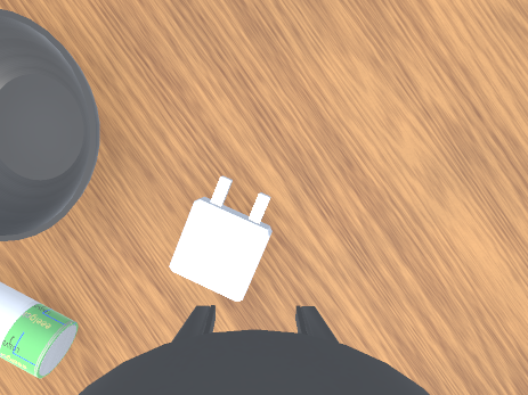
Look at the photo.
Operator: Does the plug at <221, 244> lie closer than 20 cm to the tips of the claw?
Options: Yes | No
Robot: Yes
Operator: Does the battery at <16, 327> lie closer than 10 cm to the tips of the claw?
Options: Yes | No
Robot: No
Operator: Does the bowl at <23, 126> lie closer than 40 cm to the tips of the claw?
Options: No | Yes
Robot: Yes
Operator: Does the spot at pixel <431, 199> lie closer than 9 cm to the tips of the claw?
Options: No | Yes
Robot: No
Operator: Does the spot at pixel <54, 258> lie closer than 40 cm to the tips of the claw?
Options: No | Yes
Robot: Yes
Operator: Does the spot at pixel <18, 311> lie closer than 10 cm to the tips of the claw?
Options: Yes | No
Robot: No
